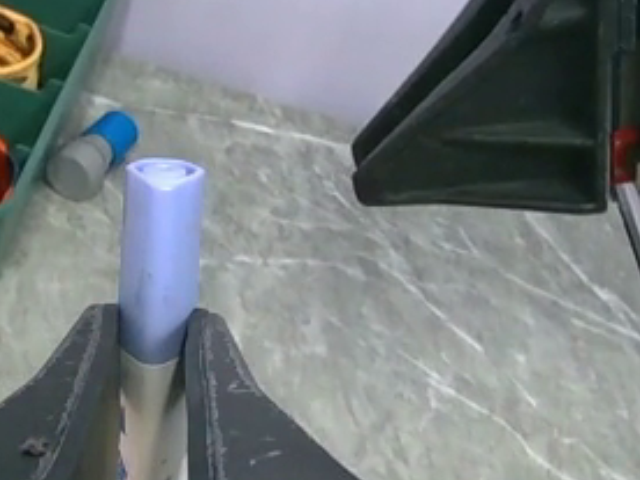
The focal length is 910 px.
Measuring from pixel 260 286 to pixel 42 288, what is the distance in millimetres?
128

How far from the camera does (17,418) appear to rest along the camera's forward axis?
0.093 m

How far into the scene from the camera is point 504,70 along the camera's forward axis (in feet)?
0.939

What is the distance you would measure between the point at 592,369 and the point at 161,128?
1.033ft

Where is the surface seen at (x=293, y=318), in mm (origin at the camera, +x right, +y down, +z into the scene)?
(-17, 45, 526)

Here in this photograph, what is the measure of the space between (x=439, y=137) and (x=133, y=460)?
0.589 feet

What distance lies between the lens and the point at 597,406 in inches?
22.42

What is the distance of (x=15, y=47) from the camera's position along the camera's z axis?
0.516 m

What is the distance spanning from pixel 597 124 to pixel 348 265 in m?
0.303

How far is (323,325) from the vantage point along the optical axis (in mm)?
533

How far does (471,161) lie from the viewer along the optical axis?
306 millimetres

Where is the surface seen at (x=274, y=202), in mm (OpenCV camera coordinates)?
(-31, -24, 591)

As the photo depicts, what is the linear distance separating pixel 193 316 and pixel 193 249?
0.034 ft

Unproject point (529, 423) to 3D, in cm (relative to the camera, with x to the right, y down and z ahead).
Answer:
(11.8, 10.4, 54.0)

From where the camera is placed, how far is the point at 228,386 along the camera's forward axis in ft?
0.352

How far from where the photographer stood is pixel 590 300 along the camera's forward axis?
0.640m

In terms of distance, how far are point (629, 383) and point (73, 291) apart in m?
0.349

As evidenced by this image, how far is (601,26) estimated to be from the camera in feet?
0.882
